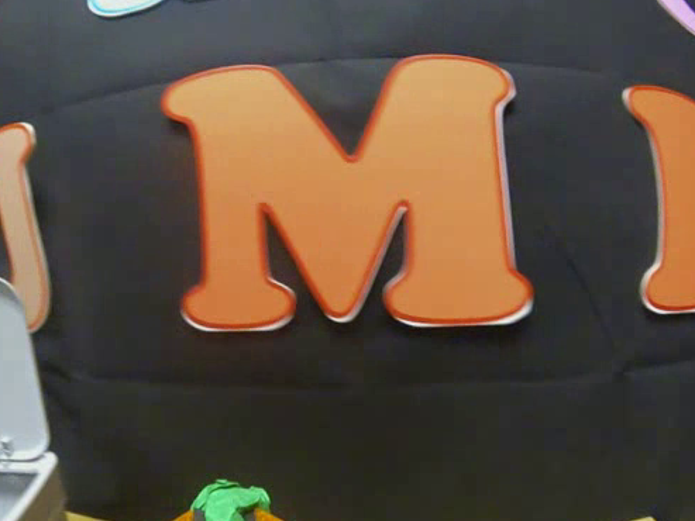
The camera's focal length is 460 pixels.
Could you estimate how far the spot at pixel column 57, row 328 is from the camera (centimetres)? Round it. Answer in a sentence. The range from the camera to the spot at pixel column 57, row 328 is 44 cm.
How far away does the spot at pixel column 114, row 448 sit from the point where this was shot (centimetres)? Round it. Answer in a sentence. Measured from the camera, the spot at pixel column 114, row 448 is 45 cm away.
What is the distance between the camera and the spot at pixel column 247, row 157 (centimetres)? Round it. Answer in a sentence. The range from the camera to the spot at pixel column 247, row 157 is 43 cm.
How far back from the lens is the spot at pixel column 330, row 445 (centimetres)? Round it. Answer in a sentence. The spot at pixel column 330, row 445 lies at roughly 45 cm from the camera.
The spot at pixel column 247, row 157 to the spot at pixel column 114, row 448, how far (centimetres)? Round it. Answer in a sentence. Between the spot at pixel column 247, row 157 and the spot at pixel column 114, row 448, the distance is 43 cm.
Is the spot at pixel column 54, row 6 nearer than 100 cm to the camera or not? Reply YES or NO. YES
